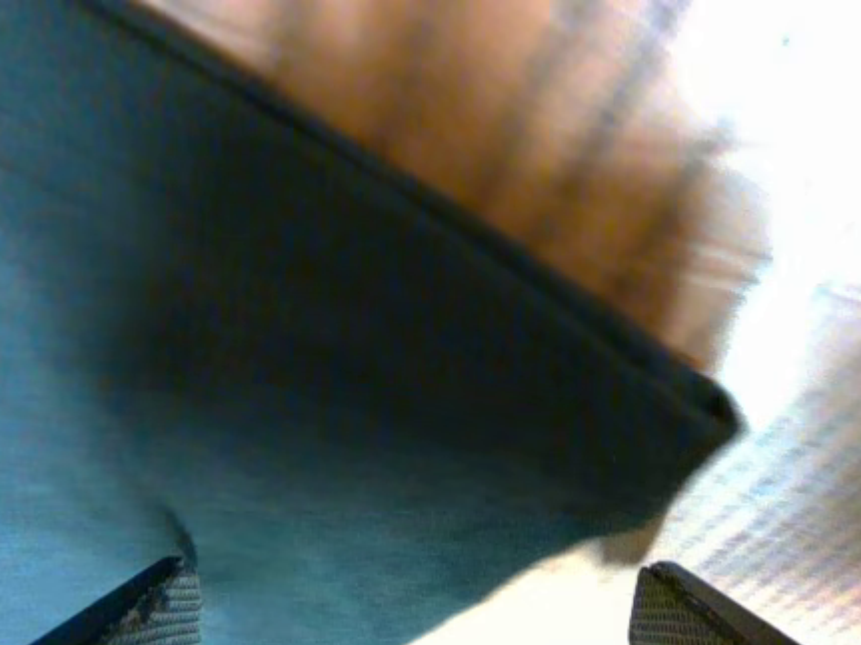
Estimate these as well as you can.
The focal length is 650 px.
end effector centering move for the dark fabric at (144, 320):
3.3 cm to the left, 4.3 cm up
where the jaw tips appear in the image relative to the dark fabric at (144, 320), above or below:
below
